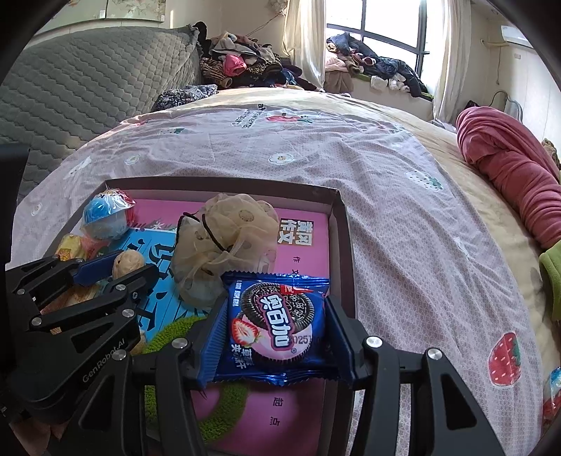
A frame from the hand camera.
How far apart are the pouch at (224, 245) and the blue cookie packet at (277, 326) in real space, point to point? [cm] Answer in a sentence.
The estimated distance from the blue cookie packet at (277, 326) to the pouch at (224, 245) is 6.4 cm.
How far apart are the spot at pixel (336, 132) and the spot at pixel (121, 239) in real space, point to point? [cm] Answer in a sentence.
The estimated distance from the spot at pixel (121, 239) to the spot at pixel (336, 132) is 43.7 cm.
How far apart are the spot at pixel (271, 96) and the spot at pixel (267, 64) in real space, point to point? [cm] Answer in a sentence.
The estimated distance from the spot at pixel (267, 64) to the spot at pixel (271, 96) is 75.9 cm.
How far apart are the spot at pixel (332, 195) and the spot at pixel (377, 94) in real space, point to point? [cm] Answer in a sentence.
The estimated distance from the spot at pixel (377, 94) to the spot at pixel (332, 195) is 255.9 cm.
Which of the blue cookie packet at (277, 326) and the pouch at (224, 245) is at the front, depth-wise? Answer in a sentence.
Out of the blue cookie packet at (277, 326) and the pouch at (224, 245), closest to the camera is the blue cookie packet.
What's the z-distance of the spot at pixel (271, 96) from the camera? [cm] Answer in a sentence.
The distance between the lens and the spot at pixel (271, 96) is 86.0 cm.
